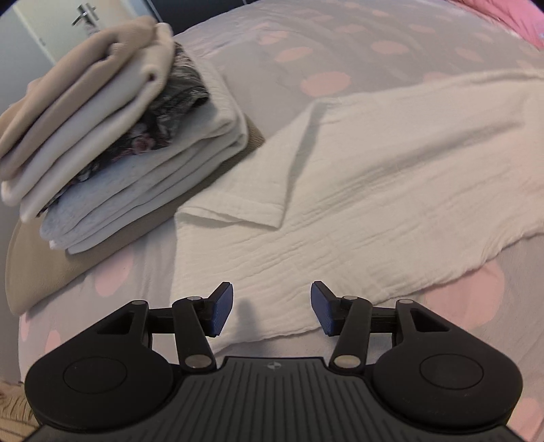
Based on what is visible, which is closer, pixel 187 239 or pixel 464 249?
pixel 464 249

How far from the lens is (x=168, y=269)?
0.229 metres

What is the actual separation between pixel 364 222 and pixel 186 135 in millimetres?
166

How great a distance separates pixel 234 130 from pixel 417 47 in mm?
387

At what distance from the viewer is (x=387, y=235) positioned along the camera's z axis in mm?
184

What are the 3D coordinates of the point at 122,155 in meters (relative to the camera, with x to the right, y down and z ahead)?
(-0.131, -0.062, 0.185)

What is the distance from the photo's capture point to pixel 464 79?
0.247m

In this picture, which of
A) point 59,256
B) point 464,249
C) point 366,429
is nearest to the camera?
point 366,429

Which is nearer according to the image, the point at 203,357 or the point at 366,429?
the point at 366,429

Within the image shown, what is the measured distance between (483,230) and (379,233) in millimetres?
94

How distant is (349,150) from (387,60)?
0.734ft

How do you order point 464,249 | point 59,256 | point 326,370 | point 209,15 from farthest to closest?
point 209,15
point 59,256
point 464,249
point 326,370

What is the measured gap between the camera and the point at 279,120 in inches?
11.32

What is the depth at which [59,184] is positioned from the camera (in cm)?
17.0

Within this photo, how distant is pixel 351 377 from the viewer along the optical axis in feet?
0.176

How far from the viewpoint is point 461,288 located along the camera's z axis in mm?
145

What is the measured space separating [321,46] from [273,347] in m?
0.483

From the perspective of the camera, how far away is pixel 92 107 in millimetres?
140

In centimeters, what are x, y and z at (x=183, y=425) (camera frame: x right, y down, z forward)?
(-1.9, 4.0, 3.8)

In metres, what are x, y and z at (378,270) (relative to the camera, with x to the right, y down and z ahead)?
(0.076, 0.031, 0.174)

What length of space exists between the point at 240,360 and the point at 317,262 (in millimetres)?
136

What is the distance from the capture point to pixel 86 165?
0.170 metres

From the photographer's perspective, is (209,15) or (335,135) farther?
(209,15)
